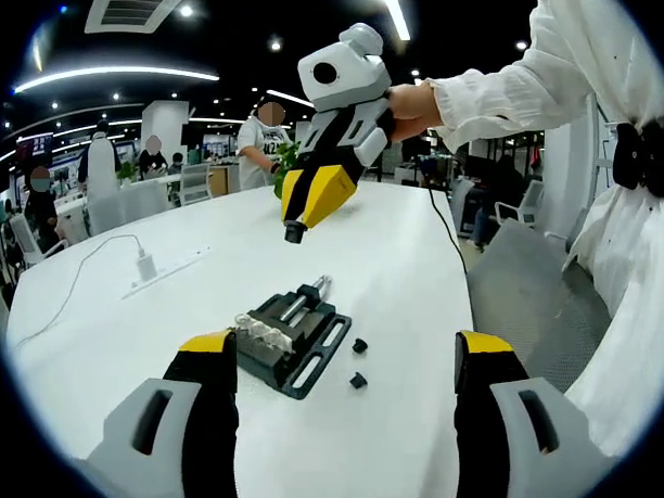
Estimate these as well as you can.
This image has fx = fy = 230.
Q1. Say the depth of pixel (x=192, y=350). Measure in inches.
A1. Around 3.2 inches.

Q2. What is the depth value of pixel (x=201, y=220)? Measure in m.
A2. It's roughly 0.769 metres from the lens.

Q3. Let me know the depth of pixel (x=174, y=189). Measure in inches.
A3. It's roughly 115.5 inches from the lens.

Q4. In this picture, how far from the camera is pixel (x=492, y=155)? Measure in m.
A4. 4.450 metres from the camera.

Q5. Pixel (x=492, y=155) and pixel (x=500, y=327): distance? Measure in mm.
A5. Around 6191 millimetres, point to point.

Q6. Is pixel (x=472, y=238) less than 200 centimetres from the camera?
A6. no

